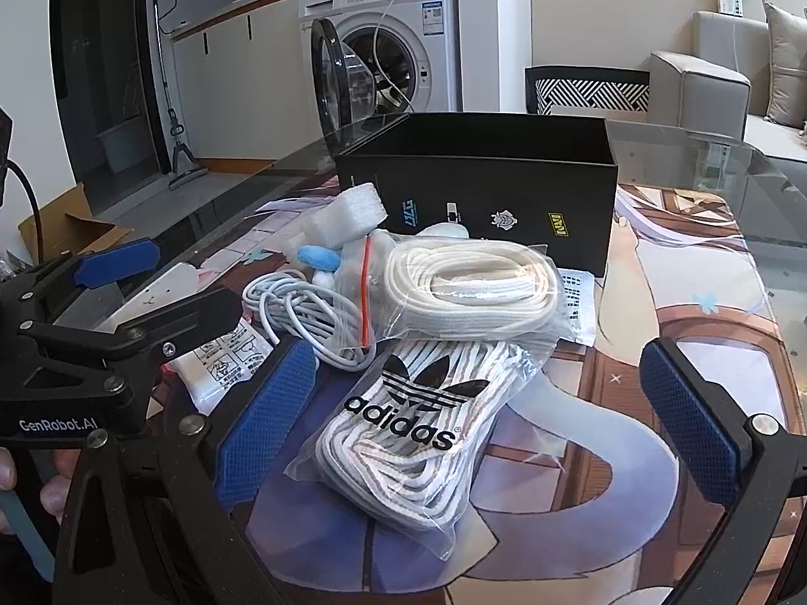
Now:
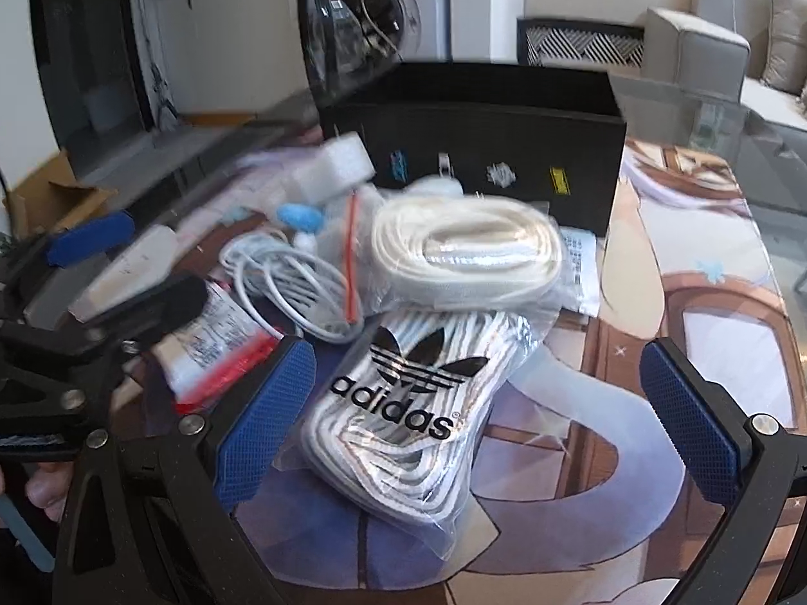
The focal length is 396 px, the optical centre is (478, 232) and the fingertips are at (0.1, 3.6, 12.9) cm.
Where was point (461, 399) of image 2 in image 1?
[463, 417]
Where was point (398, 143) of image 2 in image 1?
[409, 191]
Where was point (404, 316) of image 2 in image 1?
[414, 345]
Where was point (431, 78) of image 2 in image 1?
[438, 129]
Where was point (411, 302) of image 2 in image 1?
[419, 332]
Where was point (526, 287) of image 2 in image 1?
[525, 319]
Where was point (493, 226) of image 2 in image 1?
[494, 265]
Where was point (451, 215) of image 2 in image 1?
[455, 255]
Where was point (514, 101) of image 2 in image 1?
[515, 149]
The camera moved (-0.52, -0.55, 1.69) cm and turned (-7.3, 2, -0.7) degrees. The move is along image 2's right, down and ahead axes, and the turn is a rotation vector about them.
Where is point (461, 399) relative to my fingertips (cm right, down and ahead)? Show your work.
In image 1: (463, 417)
Lens distortion: too large to triangulate
Depth by eye ≈ 12.2 cm
Right of the camera ≈ -0.6 cm
Down from the camera ≈ 5.5 cm
Offset = (right, down, depth) − fingertips = (-0.6, 5.5, 12.2) − (0.1, 3.6, 12.9) = (-0.7, 1.9, -0.7) cm
Is that point where the fingertips would close? maybe
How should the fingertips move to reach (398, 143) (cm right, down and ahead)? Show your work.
In image 1: (409, 191)
Lens distortion: small
Without the rotation = (409, 191) rotated by (7.3, -2, 0.7) degrees = (394, 138)
Parallax in y = 138 − 143 = -5 px, too small to triangulate
Depth by eye ≈ 22.1 cm
Right of the camera ≈ -4.6 cm
Down from the camera ≈ -5.1 cm
Offset = (right, down, depth) − fingertips = (-4.6, -5.1, 22.1) − (0.1, 3.6, 12.9) = (-4.7, -8.7, 9.2) cm
Is that point where the fingertips would close? no
